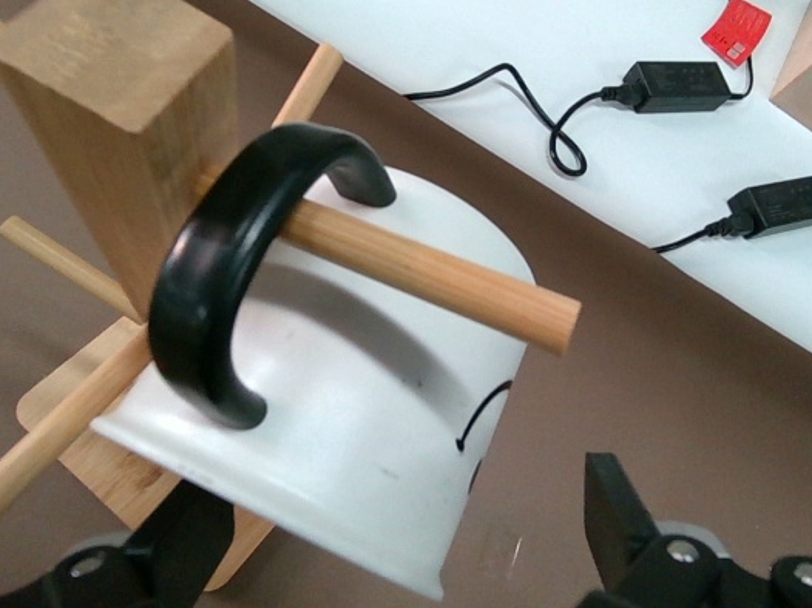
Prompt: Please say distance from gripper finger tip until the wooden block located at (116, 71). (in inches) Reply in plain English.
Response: The distance from the fingertips to the wooden block located at (116, 71) is 4.8in.

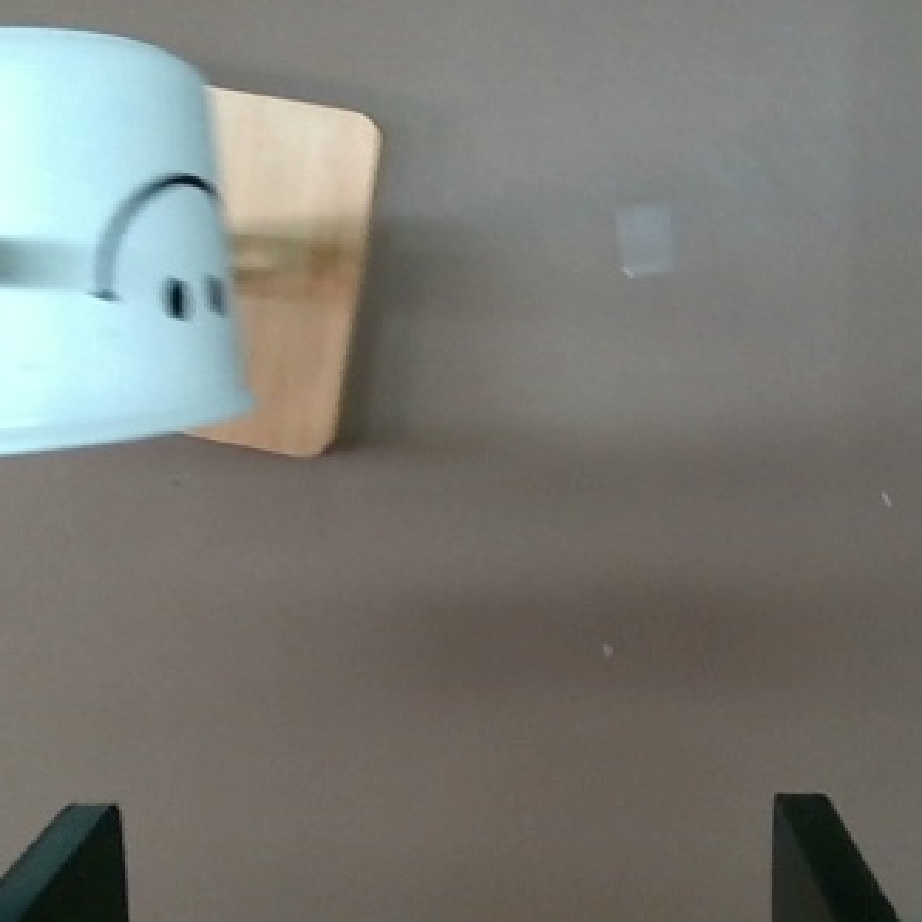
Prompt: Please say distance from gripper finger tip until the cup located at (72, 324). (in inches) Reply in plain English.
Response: The distance from the fingertips to the cup is 5.4in.

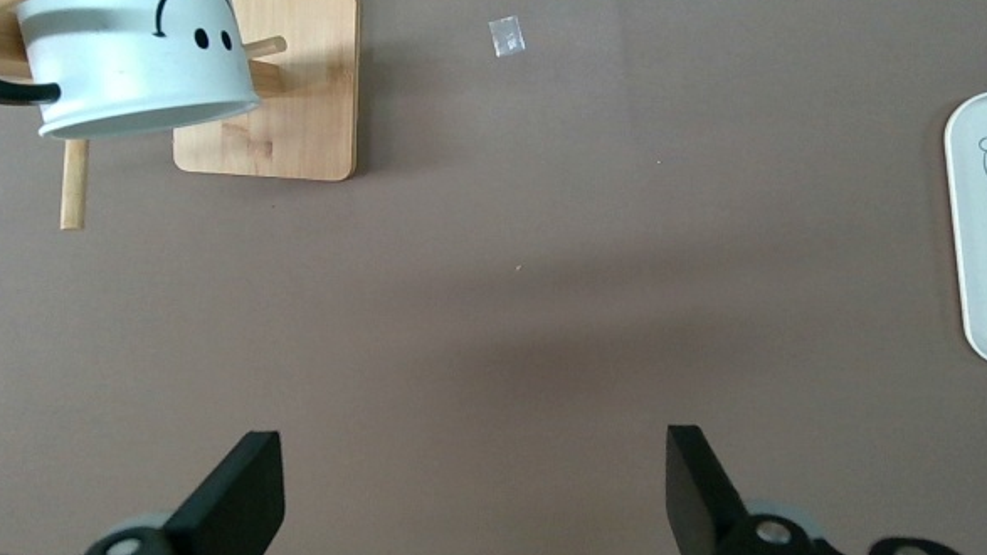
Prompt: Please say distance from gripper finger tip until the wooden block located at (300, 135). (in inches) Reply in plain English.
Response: The distance from the fingertips to the wooden block located at (300, 135) is 17.5in.

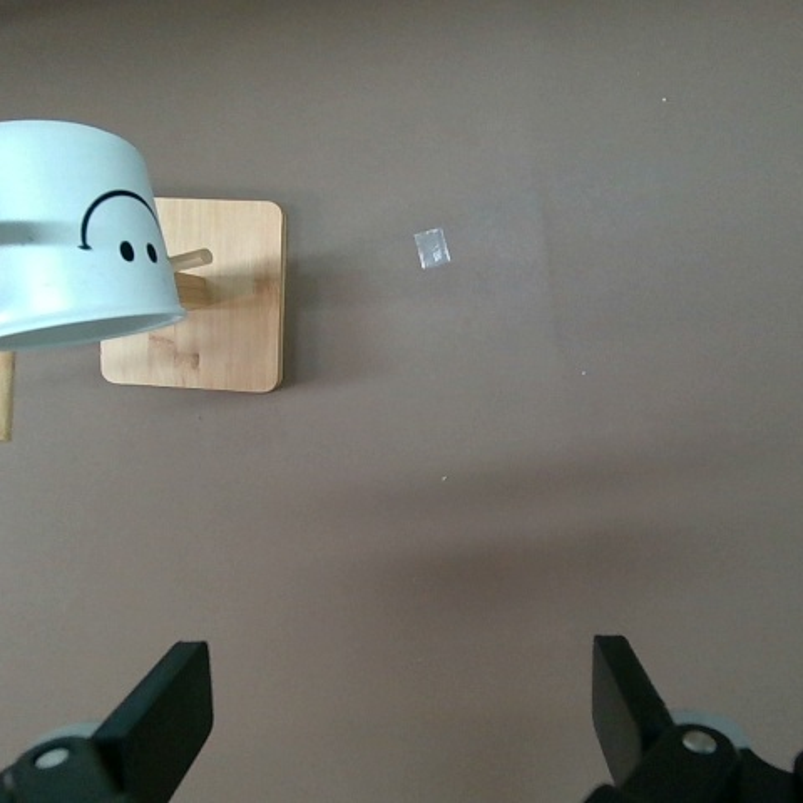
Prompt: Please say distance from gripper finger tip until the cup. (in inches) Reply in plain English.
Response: The distance from the fingertips to the cup is 8.9in.

